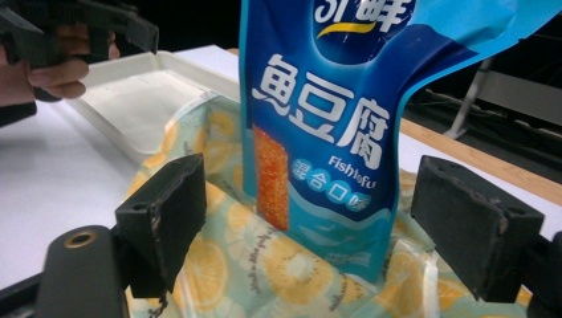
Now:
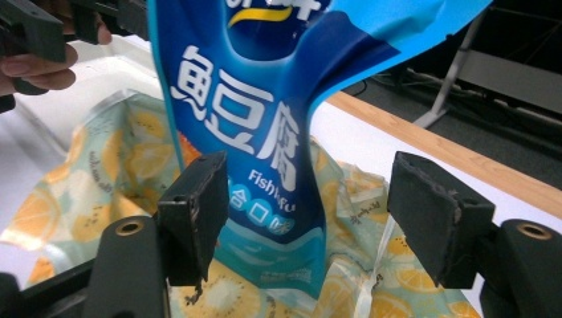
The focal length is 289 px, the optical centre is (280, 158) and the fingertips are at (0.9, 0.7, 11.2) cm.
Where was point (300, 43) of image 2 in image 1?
[382, 50]
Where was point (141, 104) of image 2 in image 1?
[220, 104]
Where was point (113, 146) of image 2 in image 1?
[201, 138]
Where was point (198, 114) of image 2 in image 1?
[280, 111]
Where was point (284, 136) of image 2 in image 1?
[368, 124]
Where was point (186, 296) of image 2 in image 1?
[270, 266]
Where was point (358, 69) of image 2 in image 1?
[442, 67]
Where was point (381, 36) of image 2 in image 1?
[462, 41]
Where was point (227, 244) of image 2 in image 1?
[297, 226]
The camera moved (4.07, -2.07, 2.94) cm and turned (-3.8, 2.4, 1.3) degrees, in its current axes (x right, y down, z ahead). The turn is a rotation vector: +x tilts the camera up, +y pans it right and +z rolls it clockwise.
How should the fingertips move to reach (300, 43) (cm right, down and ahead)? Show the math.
Match in image 1: (382, 50)
Lens distortion: small
With the camera's turn undone = (382, 50) rotated by (3.8, -2.4, -1.3) degrees = (368, 27)
Shift in x = 368 - 300 = 68 px
Pixels from centre = 368 - 280 = 88 px
Depth = (focal length * move right - pixels from centre * move ahead) / shift = (289 * 4.07 - 88 * 2.94) / 68 = (1176.23 - 258.72) / 68 = 917.51 / 68 = 13.5 cm
Right of the camera = (x - centre x) * depth / focal length = (300 - 280) * 13.5 / 289 = 0.9 cm
Down from the camera = (y - centre y) * depth / focal length = (43 - 158) * 13.5 / 289 = -5.4 cm
Offset = (right, down, depth) - fingertips = (0.9, -5.4, 13.5) - (0.9, 0.7, 11.2) = (0.0, -6.1, 2.3) cm
Would the fingertips close on that exact spot? no
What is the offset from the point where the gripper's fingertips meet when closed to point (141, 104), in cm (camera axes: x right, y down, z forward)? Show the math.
Match in image 1: (220, 104)
Lens distortion: small
With the camera's turn undone = (220, 104) rotated by (3.8, -2.4, -1.3) degrees = (205, 85)
Shift in x = 205 - 141 = 64 px
Pixels from centre = 205 - 280 = -75 px
Depth = (focal length * move right - pixels from centre * move ahead) / shift = (289 * 4.07 - (-75) * 2.94) / 64 = (1176.23 - (-220.5)) / 64 = 1396.73 / 64 = 21.8 cm
Right of the camera = (x - centre x) * depth / focal length = (141 - 280) * 21.8 / 289 = -10.5 cm
Down from the camera = (y - centre y) * depth / focal length = (104 - 158) * 21.8 / 289 = -4.1 cm
Offset = (right, down, depth) - fingertips = (-10.5, -4.1, 21.8) - (0.9, 0.7, 11.2) = (-11.4, -4.8, 10.6) cm
Would the fingertips close on that exact spot? no
